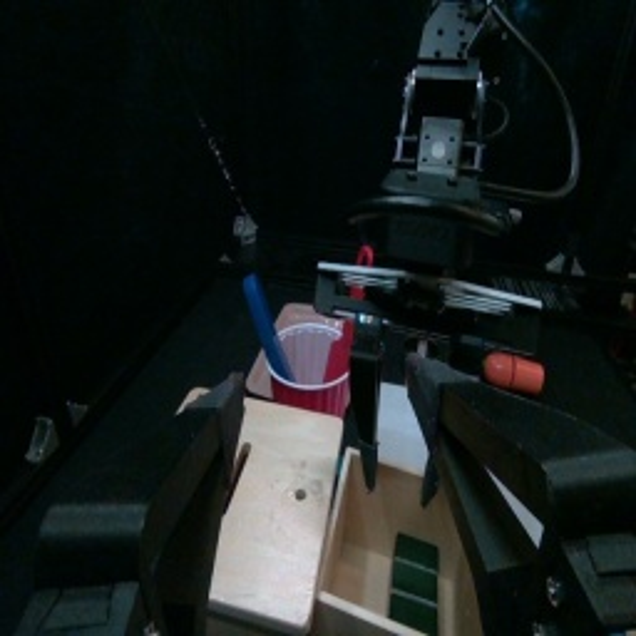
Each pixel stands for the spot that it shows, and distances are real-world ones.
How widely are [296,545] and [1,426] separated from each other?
0.976ft

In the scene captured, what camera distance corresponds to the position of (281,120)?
748 mm

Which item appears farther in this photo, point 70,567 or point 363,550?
point 363,550

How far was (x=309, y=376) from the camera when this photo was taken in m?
0.420

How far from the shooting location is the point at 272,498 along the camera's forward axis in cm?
25.9

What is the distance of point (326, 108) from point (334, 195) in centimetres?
12.2

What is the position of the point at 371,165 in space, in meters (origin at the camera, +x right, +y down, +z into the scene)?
(0.098, -0.220, 0.734)

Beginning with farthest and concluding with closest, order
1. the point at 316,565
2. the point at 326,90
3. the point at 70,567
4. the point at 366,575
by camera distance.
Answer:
the point at 326,90 > the point at 366,575 > the point at 316,565 > the point at 70,567

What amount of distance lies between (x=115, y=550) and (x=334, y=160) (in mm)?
731

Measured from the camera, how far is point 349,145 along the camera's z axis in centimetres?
73.1

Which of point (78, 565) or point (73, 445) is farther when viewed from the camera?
point (73, 445)

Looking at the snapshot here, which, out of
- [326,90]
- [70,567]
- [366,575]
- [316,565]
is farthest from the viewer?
[326,90]

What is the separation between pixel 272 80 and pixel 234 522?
2.141 ft

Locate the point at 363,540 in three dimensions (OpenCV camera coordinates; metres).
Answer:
(0.038, 0.138, 0.326)

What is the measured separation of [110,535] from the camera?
0.227 feet

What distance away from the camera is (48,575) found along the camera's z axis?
68mm

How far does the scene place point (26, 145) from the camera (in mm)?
355

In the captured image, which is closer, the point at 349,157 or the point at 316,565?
the point at 316,565

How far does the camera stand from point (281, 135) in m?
0.759

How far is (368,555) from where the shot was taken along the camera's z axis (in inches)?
12.79

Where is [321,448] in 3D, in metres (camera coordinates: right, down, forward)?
(0.002, 0.071, 0.291)

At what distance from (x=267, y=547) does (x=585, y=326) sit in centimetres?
61.7
